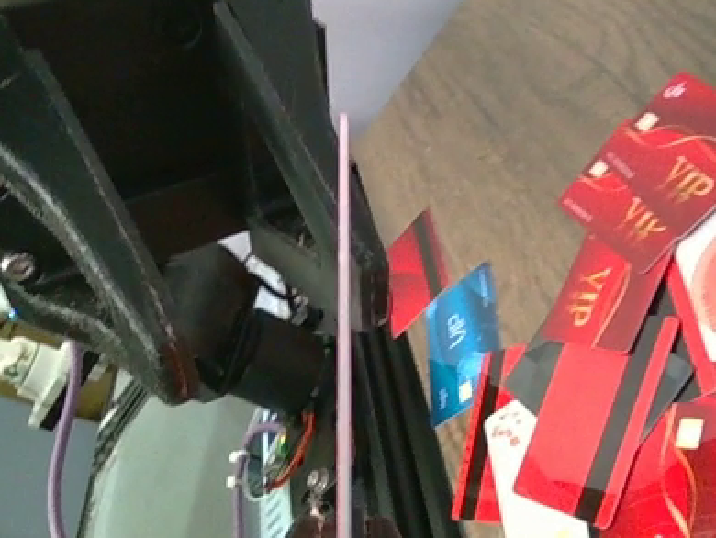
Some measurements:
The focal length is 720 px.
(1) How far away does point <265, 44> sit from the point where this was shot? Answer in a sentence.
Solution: Point <265, 44> is at a depth of 0.136 m.
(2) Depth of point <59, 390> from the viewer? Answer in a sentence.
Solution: From where the picture was taken, point <59, 390> is about 1.353 m away.
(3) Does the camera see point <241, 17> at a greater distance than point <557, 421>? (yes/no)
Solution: No.
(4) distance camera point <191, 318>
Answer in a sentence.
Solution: The distance from the camera to point <191, 318> is 0.425 m.
